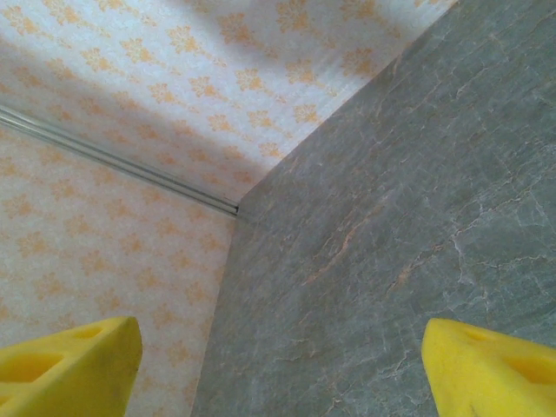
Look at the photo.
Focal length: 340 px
### Are the camera and the point at 178,212 separated by more than 18 inches? Format: JSON
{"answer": true}

### Of the point at 208,303 and the point at 374,371, which sits deeper in the scene? Format: JSON
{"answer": "point at 208,303"}

### What depth would a depth sensor at the camera report for the point at 366,102? [inches] Format: JSON
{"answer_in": 21.1}

### So how far away from us is the point at 59,248 in this picture? [inches] Format: JSON
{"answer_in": 29.3}

### Please report the distance between the lens and the point at 119,161. [inches] Format: JSON
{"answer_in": 33.9}

